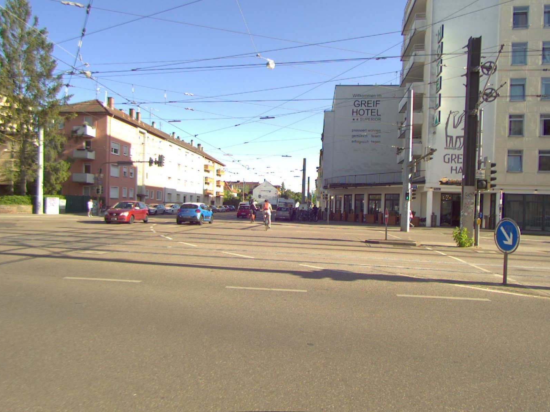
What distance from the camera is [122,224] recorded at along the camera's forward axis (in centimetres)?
1734

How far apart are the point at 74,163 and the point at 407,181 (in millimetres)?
39066

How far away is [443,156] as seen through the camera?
95.4 feet

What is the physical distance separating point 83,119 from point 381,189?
117ft

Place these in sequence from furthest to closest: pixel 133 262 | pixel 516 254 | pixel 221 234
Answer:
pixel 221 234 > pixel 516 254 > pixel 133 262

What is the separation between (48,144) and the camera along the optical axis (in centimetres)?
3390

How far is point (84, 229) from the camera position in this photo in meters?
14.1

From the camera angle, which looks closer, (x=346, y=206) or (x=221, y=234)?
(x=221, y=234)

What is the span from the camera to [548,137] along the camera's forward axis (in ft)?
90.4

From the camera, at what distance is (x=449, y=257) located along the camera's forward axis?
966cm

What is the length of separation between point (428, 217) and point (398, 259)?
904 inches

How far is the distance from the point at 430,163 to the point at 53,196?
35.9m

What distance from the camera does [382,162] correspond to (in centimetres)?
4120

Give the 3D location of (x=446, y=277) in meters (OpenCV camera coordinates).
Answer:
(3.41, 1.38, 6.76)

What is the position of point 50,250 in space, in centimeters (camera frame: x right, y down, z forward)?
(-576, 109, 862)

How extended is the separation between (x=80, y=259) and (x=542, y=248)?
1541 centimetres

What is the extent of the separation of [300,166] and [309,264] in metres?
35.2

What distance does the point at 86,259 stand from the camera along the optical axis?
7455 millimetres

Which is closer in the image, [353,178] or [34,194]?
[34,194]

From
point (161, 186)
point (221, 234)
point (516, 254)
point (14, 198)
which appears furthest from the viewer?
point (161, 186)

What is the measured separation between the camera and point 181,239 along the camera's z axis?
1160 centimetres

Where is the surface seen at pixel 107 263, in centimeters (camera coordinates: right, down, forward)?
(-351, 117, 708)

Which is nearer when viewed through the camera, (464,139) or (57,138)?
(464,139)
